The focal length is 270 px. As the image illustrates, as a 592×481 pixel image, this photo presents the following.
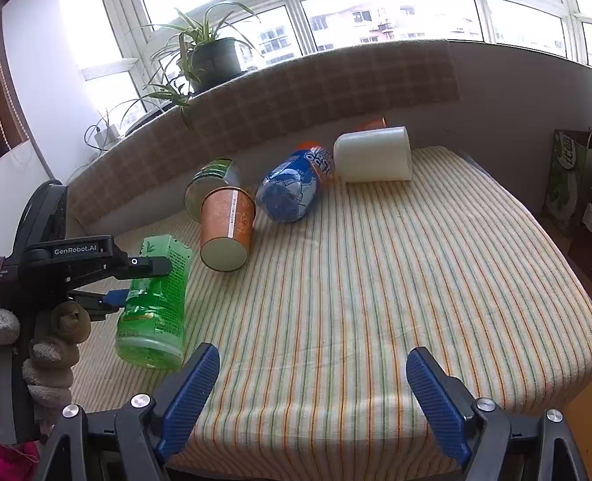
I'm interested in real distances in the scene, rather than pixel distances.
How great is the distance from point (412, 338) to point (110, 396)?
0.299 m

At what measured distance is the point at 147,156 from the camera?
19.44 inches

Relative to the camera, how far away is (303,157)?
1.140 ft

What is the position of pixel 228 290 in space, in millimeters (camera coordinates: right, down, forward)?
(-71, 51, 276)

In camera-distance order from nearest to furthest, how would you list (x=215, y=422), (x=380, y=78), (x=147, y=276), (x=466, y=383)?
(x=466, y=383), (x=215, y=422), (x=147, y=276), (x=380, y=78)

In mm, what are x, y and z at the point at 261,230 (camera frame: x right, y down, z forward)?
(-44, -13, 345)

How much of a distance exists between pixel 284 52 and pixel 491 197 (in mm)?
1122

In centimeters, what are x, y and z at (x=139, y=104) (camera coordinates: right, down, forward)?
(-73.6, -65.9, 101.0)

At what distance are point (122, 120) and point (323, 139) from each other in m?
0.820

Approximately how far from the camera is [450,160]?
0.351 metres

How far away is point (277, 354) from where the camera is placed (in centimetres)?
19.7

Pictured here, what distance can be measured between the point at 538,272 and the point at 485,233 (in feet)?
0.226

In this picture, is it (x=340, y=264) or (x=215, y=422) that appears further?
(x=340, y=264)

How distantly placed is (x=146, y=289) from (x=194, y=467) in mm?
170

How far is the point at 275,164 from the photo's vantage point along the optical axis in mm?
506

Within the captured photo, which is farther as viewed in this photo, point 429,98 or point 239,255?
point 429,98

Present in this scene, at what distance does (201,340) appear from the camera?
23.1 cm

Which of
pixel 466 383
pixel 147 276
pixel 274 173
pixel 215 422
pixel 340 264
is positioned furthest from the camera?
pixel 274 173

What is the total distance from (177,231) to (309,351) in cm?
34.7

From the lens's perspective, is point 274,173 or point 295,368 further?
point 274,173

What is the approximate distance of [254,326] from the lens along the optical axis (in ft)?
0.741

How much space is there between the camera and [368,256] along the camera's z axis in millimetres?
248

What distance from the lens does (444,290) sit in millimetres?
190
